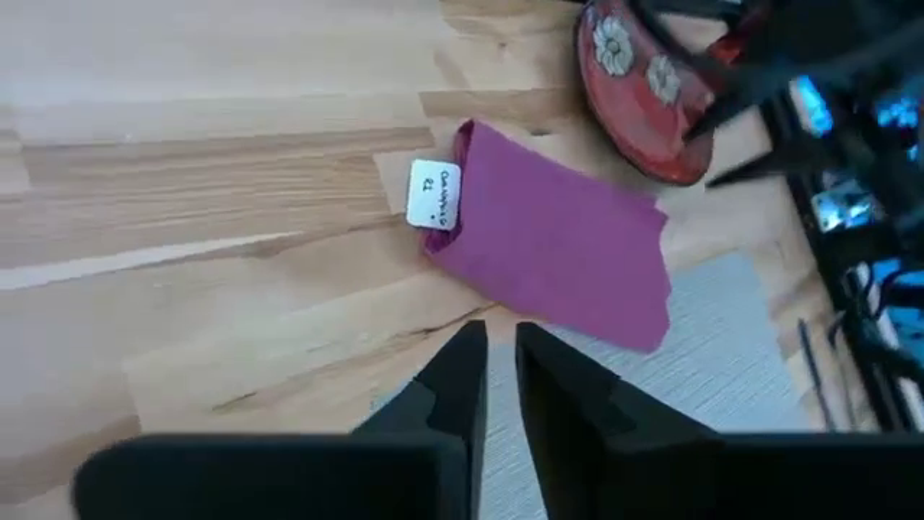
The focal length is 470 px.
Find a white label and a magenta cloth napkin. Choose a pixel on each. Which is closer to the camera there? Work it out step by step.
White label: at (435, 188), depth ≈ 33.8 cm
Magenta cloth napkin: at (553, 240), depth ≈ 38.9 cm
Comparison: 33.8 < 38.9
Closer: white label
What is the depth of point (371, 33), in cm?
34.1
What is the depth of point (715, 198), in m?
0.543
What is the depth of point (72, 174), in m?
0.229
